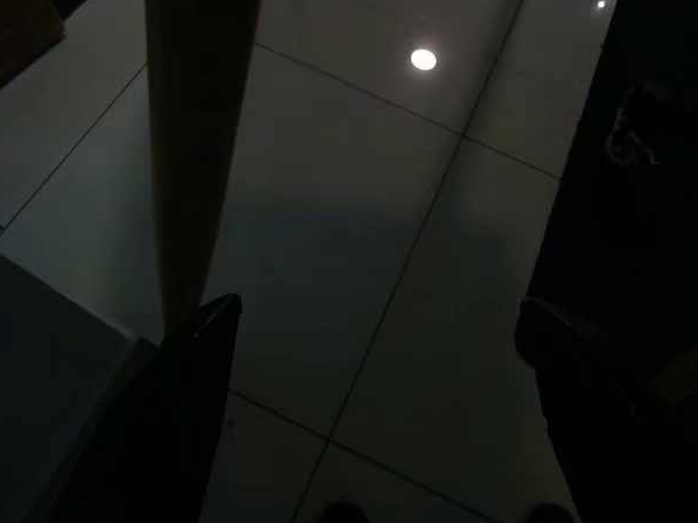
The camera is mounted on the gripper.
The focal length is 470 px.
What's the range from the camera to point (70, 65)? about 0.867 m
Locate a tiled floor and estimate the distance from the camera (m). (361, 189), 0.842 m
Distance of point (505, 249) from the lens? about 0.830 m
